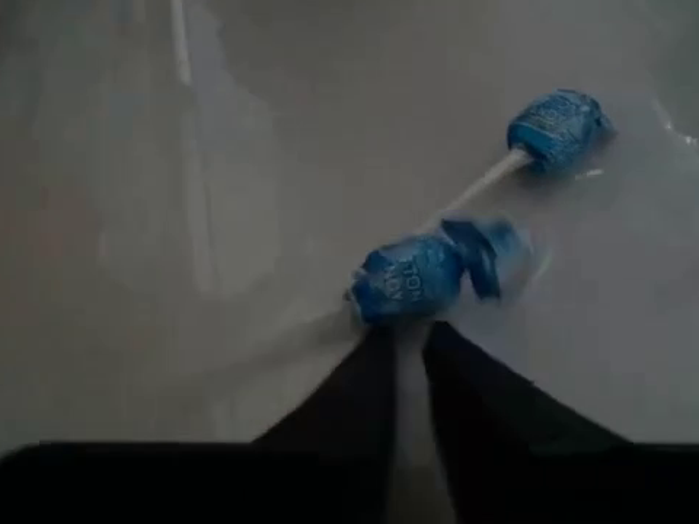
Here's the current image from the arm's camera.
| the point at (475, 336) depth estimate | 106mm. |
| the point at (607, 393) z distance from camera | 95mm. |
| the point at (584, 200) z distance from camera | 113mm. |
